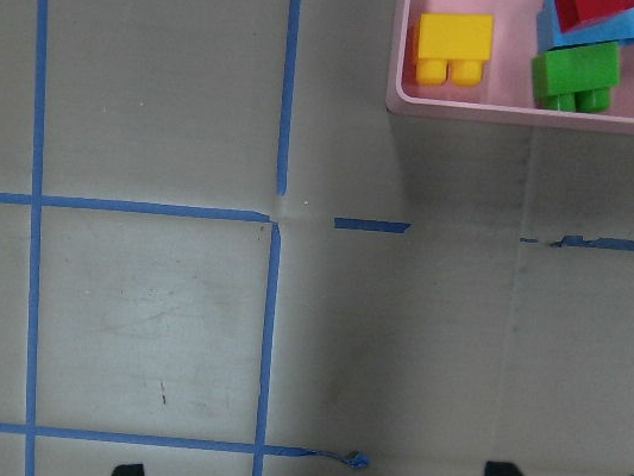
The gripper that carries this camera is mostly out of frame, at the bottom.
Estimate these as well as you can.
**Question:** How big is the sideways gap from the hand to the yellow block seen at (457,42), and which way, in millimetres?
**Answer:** Roughly 146 mm to the right for the yellow block seen at (457,42).

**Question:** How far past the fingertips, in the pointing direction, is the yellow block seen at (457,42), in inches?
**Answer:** Close to 13.9 in.

